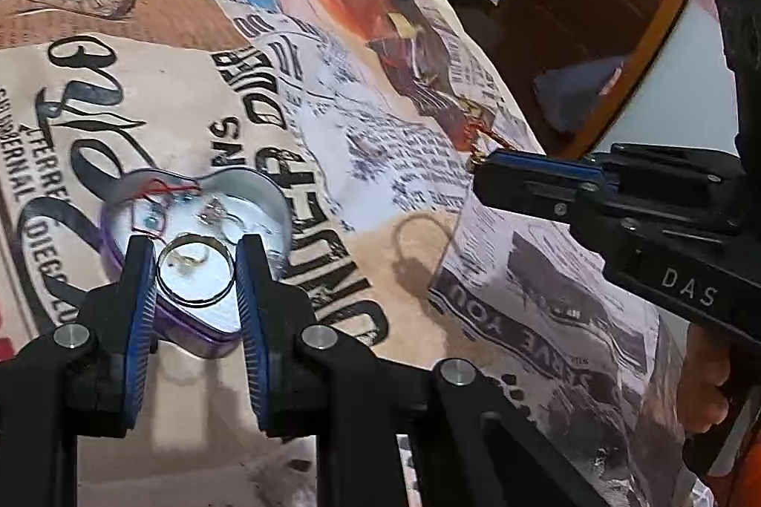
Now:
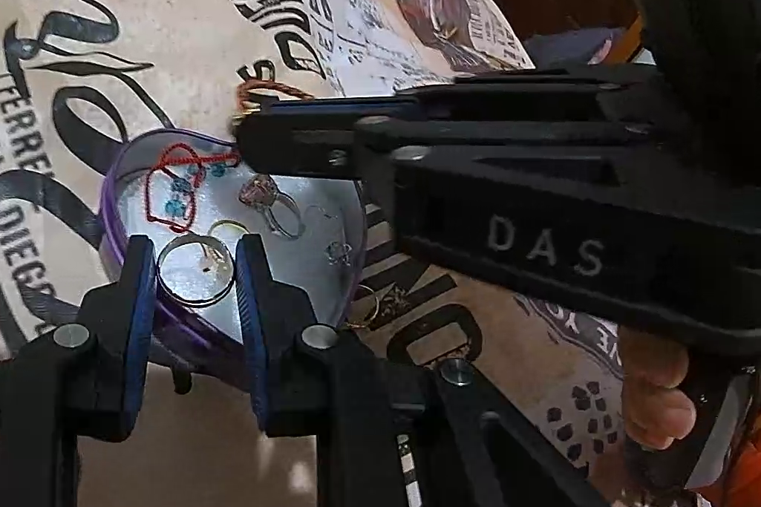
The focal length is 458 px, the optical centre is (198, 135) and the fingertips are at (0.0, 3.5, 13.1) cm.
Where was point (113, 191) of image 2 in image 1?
[110, 213]
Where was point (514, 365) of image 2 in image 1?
[423, 352]
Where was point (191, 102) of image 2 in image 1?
[172, 149]
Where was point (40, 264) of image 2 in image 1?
[58, 261]
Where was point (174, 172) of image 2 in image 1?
[152, 199]
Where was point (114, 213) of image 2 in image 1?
[109, 229]
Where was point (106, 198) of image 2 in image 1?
[104, 218]
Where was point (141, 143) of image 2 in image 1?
[130, 179]
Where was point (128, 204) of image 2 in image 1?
[119, 221]
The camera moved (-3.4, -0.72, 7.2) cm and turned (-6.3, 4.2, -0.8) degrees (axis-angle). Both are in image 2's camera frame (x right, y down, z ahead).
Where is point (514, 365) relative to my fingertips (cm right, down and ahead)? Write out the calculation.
Same point in image 1: (423, 352)
Lens distortion: too large to triangulate
Depth ≈ 13.6 cm
Right of the camera ≈ 13.0 cm
Down from the camera ≈ 9.4 cm
Offset = (right, down, depth) − fingertips = (13.0, 9.4, 13.6) − (0.0, 3.5, 13.1) = (13.0, 5.9, 0.5) cm
Between the fingers? no
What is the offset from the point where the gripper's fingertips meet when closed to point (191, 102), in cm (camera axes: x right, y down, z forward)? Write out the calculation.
Same point in image 1: (172, 149)
Lens distortion: small
Without the rotation = (172, 149) rotated by (6.3, -4.2, 0.8) degrees = (138, 98)
Shift in x = 138 − 191 = -53 px
Pixels from centre = 138 − 198 = -60 px
Depth = (focal length × move right − pixels from centre × move ahead) ÷ shift = (458 × (-3.4) − (-60) × 7.2) ÷ (-53) = (-1557.2 − (-432)) ÷ (-53) = -1125.2 ÷ (-53) = 21.2 cm
Right of the camera = (x − centre x) × depth ÷ focal length = (191 − 198) × 21.2 ÷ 458 = -0.3 cm
Down from the camera = (y − centre y) × depth ÷ focal length = (102 − 135) × 21.2 ÷ 458 = -1.5 cm
Offset = (right, down, depth) − fingertips = (-0.3, -1.5, 21.2) − (0.0, 3.5, 13.1) = (-0.3, -5.0, 8.1) cm
Between the fingers? no
